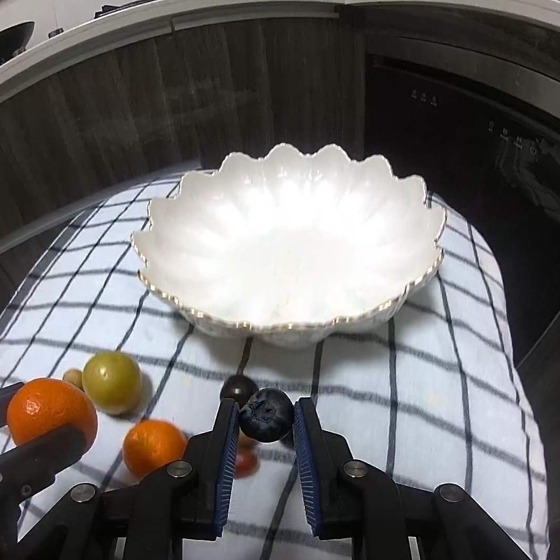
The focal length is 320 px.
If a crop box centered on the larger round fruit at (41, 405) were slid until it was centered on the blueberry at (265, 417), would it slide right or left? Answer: Right
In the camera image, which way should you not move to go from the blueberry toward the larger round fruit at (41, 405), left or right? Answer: Right
